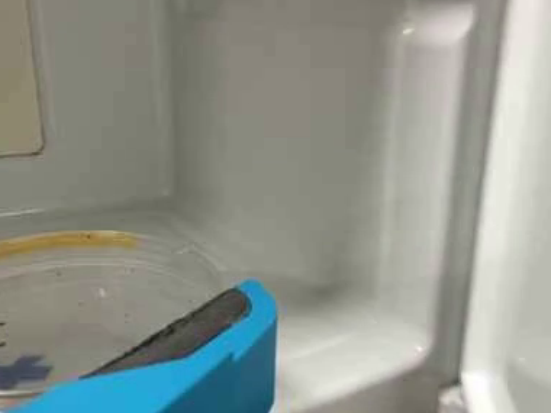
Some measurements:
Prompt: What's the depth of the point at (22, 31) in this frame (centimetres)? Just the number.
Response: 38.0

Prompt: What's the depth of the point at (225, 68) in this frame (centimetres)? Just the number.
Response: 35.8

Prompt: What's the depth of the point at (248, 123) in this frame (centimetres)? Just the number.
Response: 34.7

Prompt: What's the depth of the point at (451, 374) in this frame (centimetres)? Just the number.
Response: 25.4

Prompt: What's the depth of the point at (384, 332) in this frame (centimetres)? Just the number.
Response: 27.0

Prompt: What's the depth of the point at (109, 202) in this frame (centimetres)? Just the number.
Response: 42.9

